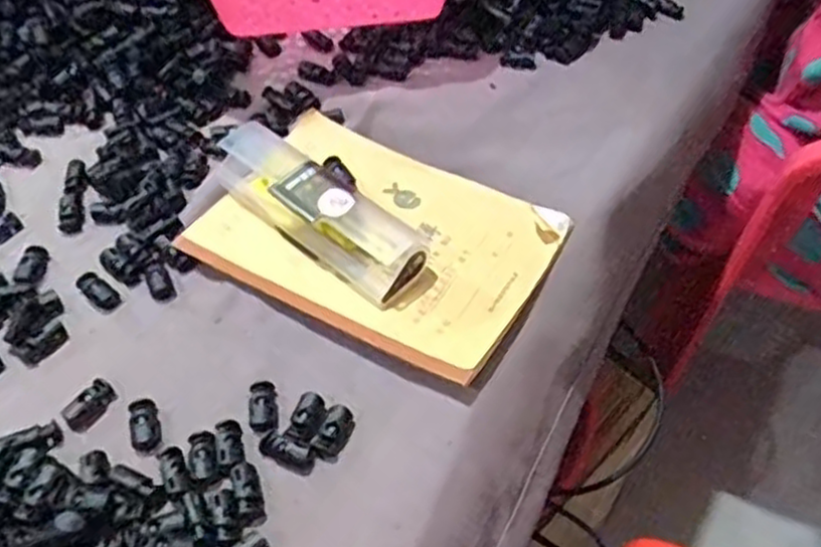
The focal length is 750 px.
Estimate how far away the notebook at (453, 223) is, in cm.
48.0
